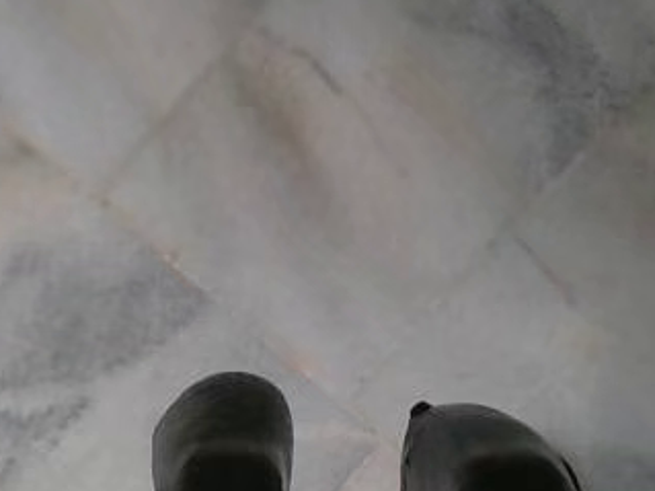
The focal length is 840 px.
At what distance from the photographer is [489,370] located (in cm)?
65.4

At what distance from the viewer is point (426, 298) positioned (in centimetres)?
66.9

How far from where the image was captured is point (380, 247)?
2.232 ft

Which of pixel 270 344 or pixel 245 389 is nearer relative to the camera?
pixel 245 389

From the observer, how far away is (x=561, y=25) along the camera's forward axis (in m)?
0.700

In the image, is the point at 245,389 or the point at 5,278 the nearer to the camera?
the point at 245,389

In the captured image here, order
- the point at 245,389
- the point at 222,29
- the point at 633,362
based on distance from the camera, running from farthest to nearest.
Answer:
1. the point at 222,29
2. the point at 633,362
3. the point at 245,389

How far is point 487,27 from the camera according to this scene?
0.705m

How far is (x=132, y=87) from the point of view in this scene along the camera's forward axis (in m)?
0.725

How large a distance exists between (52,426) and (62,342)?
7.2cm

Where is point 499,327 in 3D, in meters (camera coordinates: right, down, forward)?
(0.135, 0.066, 0.660)

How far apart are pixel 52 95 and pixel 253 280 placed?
0.247m

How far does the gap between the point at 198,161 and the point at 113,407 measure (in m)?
0.220

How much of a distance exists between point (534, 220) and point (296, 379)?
227 mm

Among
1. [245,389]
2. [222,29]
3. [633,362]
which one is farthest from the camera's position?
[222,29]

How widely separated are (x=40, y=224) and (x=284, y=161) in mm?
220

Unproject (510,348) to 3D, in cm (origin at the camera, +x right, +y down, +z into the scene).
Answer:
(14.2, 8.2, 65.6)

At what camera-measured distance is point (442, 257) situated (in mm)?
674

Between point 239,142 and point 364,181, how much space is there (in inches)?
4.37

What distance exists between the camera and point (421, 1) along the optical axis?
0.715 m

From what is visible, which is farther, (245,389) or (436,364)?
(436,364)

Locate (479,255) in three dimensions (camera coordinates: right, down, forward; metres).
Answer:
(0.120, 0.010, 0.672)

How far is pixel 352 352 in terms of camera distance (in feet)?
2.187
